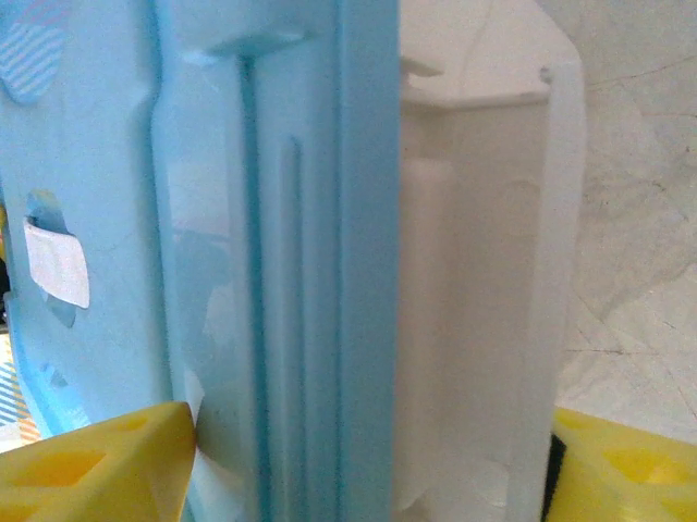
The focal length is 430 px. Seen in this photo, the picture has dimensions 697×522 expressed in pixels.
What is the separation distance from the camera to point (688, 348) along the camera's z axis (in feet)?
0.563

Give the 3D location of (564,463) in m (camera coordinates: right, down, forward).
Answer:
(0.036, 0.033, 0.069)

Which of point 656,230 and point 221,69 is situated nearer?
point 221,69

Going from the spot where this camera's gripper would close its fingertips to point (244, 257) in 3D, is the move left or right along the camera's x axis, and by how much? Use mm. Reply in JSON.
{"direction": "left", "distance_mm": 17}

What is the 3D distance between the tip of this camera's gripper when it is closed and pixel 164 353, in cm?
4.6

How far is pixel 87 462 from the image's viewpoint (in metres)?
0.070

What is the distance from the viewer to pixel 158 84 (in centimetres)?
8.2

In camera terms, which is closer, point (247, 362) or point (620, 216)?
point (247, 362)

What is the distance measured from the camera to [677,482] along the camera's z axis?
62mm

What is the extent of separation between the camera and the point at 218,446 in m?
0.085

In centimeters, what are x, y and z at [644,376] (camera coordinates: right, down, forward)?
(13.1, 5.0, 18.4)

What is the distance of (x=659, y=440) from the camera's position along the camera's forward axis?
0.070 m

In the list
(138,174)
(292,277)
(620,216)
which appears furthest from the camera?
(620,216)

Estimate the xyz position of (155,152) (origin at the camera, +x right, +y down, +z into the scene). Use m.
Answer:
(-0.039, -0.023, 0.089)

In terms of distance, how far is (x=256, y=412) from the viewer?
0.072 metres

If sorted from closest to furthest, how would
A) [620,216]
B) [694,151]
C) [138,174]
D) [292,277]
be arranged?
[292,277] → [138,174] → [694,151] → [620,216]

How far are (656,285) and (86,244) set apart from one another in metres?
0.216

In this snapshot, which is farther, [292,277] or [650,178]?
[650,178]

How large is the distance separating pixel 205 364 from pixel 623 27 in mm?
203

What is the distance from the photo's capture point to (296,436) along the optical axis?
0.221 ft

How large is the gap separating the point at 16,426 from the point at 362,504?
713mm

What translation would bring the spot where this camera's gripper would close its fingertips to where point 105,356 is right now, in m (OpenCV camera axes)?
(-0.078, -0.005, 0.044)

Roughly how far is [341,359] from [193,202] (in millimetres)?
41

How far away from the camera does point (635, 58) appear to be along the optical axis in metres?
0.171

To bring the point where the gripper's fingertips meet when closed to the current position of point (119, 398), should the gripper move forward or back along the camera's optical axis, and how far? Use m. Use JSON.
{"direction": "forward", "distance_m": 0.039}

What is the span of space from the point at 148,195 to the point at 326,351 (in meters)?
0.058

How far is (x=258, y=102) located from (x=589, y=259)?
0.596 ft
